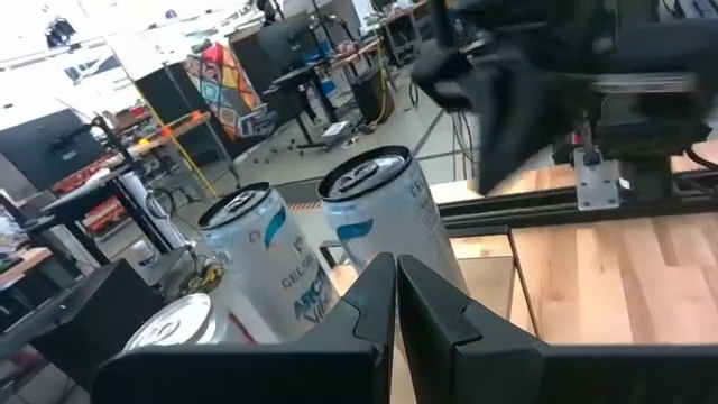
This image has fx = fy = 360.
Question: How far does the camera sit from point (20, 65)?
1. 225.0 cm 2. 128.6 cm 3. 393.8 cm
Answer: 3

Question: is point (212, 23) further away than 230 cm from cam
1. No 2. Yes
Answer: 2

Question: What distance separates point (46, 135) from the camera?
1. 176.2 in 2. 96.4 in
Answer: 2

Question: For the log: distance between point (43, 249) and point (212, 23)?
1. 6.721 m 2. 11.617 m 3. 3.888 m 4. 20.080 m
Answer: 3

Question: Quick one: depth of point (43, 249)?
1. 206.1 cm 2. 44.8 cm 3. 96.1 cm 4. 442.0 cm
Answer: 1

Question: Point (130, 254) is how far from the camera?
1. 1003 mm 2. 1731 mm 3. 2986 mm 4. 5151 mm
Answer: 3

